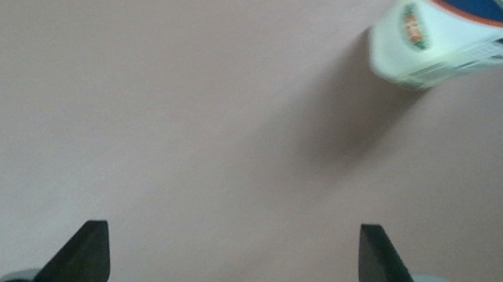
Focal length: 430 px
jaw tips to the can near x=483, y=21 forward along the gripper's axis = 0.04 metres.
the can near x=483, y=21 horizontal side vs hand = Right.
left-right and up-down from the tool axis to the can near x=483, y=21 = 0.12 metres right and 0.09 metres up.
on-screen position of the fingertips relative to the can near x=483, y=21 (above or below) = Below.
